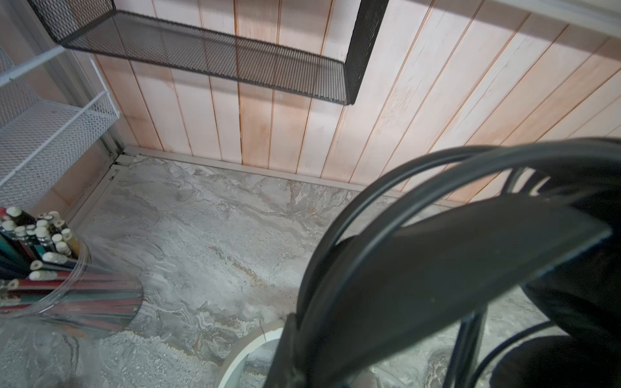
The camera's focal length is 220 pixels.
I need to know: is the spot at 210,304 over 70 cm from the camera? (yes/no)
No

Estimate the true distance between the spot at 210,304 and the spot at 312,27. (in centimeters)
Straight line: 43.6 cm.

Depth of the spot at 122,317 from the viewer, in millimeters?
The depth is 302 mm.

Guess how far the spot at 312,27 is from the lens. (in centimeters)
Its depth is about 33.5 cm.

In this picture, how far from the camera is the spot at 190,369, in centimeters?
It's roughly 30.0 cm from the lens.

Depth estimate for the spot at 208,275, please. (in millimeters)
Depth: 370 mm.

